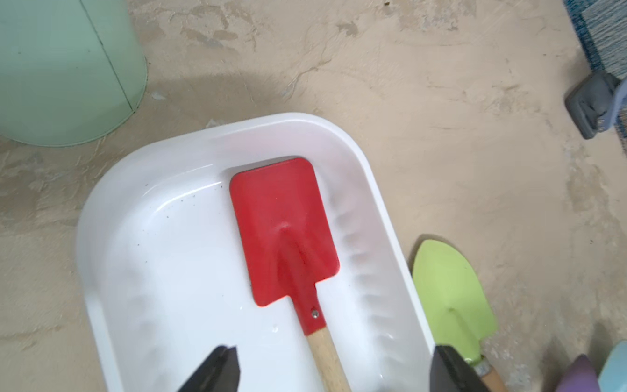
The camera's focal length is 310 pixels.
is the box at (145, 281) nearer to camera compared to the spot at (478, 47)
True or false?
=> True
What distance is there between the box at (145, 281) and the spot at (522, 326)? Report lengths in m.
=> About 0.331 meters.
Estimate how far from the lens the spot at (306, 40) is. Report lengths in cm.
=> Maybe 28.8 centimeters.
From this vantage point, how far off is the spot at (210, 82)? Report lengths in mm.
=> Depth: 253 millimeters.
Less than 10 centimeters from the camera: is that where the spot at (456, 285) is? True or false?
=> False
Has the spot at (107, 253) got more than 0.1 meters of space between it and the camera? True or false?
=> True
